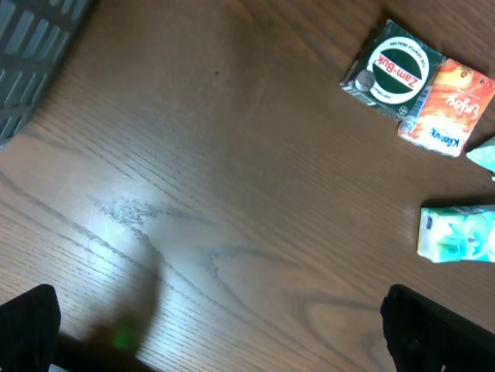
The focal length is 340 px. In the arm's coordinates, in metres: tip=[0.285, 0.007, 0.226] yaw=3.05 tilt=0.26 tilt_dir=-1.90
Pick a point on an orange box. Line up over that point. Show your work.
Orange box: at (449, 103)
Where the gripper would land: (201, 172)
Error right in the picture ≈ 0.216 m
Error up in the picture ≈ 0.068 m
Picture right, in the arm's axes = (cos(yaw), sin(yaw)) = (cos(3.05), sin(3.05)) = (-0.996, 0.091)
Picture up, in the arm's axes = (-sin(yaw), cos(yaw)) = (-0.091, -0.996)
Move = error right × picture right + error up × picture up = 0.216 × (-0.996, 0.091) + 0.068 × (-0.091, -0.996) = (-0.221, -0.048) m
Goal = tip + move = (0.285, 0.007) + (-0.221, -0.048) = (0.064, -0.041) m
Length of the move = √((-0.221)² + (-0.048)²) = 0.226 m
Lined up to begin with (within 0.02 m)? 0.226 ≥ 0.02, so no
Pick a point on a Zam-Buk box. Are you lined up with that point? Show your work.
Zam-Buk box: at (399, 70)
Where the gripper would land: (201, 172)
Error right in the picture ≈ 0.172 m
Error up in the picture ≈ 0.095 m
Picture right, in the arm's axes = (cos(yaw), sin(yaw)) = (cos(3.05), sin(3.05)) = (-0.996, 0.091)
Picture up, in the arm's axes = (-sin(yaw), cos(yaw)) = (-0.091, -0.996)
Move = error right × picture right + error up × picture up = 0.172 × (-0.996, 0.091) + 0.095 × (-0.091, -0.996) = (-0.180, -0.079) m
Goal = tip + move = (0.285, 0.007) + (-0.180, -0.079) = (0.105, -0.072) m
Length of the move = √((-0.180)² + (-0.079)²) = 0.197 m
Lined up (within 0.02 m)? 0.197 ≥ 0.02, so no
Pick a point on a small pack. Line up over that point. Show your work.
Small pack: at (463, 231)
Where the gripper would land: (201, 172)
Error right in the picture ≈ 0.252 m
Error up in the picture ≈ -0.050 m
Picture right, in the arm's axes = (cos(yaw), sin(yaw)) = (cos(3.05), sin(3.05)) = (-0.996, 0.091)
Picture up, in the arm's axes = (-sin(yaw), cos(yaw)) = (-0.091, -0.996)
Move = error right × picture right + error up × picture up = 0.252 × (-0.996, 0.091) + (-0.050) × (-0.091, -0.996) = (-0.246, 0.073) m
Goal = tip + move = (0.285, 0.007) + (-0.246, 0.073) = (0.039, 0.080) m
Length of the move = √((-0.246)² + 0.073²) = 0.257 m
Lined up to begin with (within 0.02 m)? 0.257 ≥ 0.02, so no
